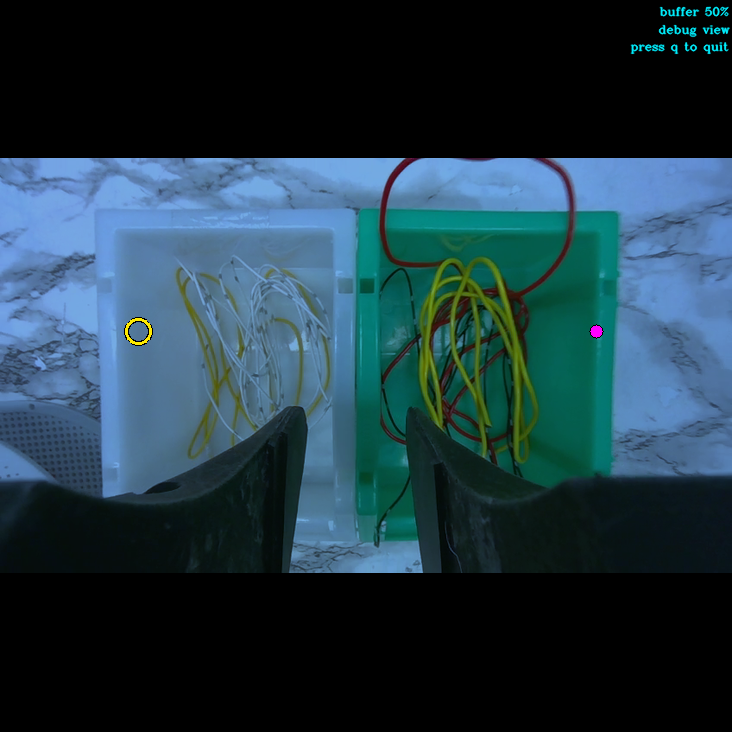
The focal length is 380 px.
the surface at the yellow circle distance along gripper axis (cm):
5.2
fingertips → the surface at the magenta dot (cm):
12.0
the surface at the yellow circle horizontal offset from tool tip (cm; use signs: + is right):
-11.0
